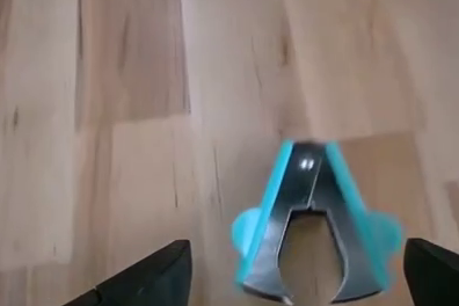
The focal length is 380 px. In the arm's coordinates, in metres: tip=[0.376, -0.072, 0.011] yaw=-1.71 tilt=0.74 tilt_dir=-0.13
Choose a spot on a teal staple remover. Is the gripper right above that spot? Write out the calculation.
Teal staple remover: at (327, 196)
Where the gripper would land: (300, 265)
Gap right in the image ≈ 0.008 m
Gap up in the image ≈ 0.018 m
Image right, in the arm's axes = (cos(yaw), sin(yaw)) = (cos(-1.71), sin(-1.71)) = (-0.139, -0.990)
Image up, in the arm's axes = (-sin(yaw), cos(yaw)) = (0.990, -0.139)
Move = gap right * image right + gap up * image up = 0.008 * (-0.139, -0.990) + 0.018 * (0.990, -0.139) = (0.017, -0.010) m
New position = tip + move = (0.376, -0.072) + (0.017, -0.010) = (0.393, -0.082) m
Distance to move = sqrt(0.017^2 + (-0.010)^2) = 0.01972 m
Lined up (within 0.02 m)? 0.01972 < 0.02, so yes
